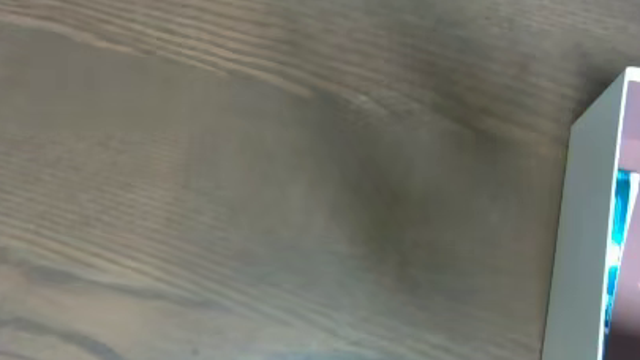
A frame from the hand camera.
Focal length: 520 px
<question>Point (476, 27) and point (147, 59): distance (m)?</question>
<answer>0.279m</answer>
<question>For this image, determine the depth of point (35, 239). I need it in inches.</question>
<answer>15.9in</answer>
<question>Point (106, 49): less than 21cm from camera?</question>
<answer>nope</answer>
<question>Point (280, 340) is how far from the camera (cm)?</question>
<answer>36.6cm</answer>
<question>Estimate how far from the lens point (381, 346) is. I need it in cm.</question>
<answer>36.0cm</answer>
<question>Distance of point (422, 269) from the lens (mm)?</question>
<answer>375mm</answer>
